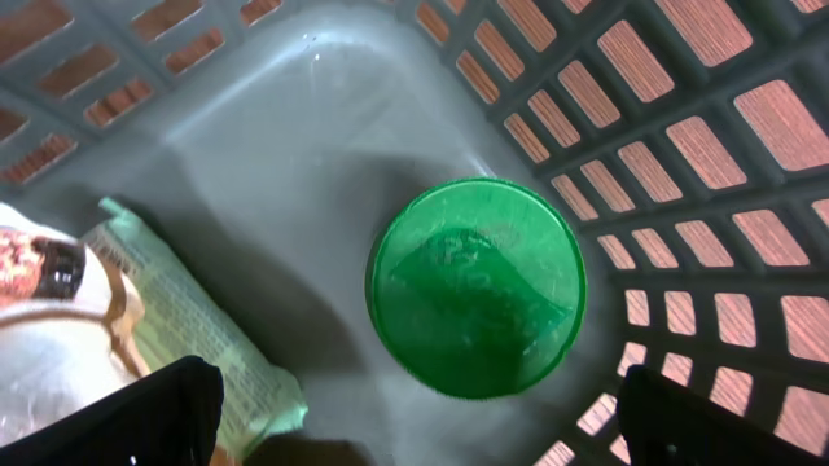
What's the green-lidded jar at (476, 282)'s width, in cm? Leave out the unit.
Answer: 6.5
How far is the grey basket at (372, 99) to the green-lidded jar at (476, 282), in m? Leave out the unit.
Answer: 0.121
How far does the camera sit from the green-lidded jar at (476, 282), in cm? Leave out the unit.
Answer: 12.4
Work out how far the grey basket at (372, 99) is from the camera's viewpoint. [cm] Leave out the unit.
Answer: 20.6
